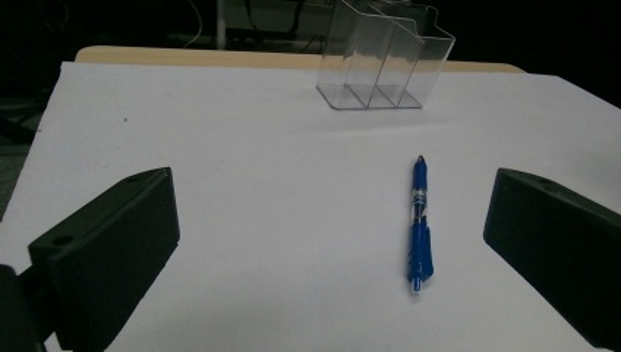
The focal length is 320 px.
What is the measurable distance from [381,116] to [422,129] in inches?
1.88

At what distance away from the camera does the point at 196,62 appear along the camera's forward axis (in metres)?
0.413

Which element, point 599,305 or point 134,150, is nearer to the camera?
point 599,305

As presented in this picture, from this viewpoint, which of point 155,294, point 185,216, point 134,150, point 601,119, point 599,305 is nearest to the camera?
point 599,305

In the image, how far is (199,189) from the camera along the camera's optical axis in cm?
22.9

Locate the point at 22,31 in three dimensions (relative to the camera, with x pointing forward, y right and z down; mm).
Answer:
(1030, -937, -470)

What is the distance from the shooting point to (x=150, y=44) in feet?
4.638

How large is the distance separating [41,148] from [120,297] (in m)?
0.230

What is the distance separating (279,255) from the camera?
20.1cm

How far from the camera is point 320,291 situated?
0.188 m

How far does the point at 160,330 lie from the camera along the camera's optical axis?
15.7 cm

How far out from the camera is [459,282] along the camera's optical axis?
0.212 m

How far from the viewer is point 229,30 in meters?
1.541

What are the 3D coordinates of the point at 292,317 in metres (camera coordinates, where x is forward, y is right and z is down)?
(0.174, -0.010, 0.077)

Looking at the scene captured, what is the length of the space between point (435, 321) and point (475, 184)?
0.517ft

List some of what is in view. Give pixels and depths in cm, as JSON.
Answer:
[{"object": "pen", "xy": [416, 223], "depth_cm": 23.1}]

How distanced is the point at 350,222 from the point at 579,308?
16.6 centimetres

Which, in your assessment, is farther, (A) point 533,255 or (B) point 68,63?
(B) point 68,63
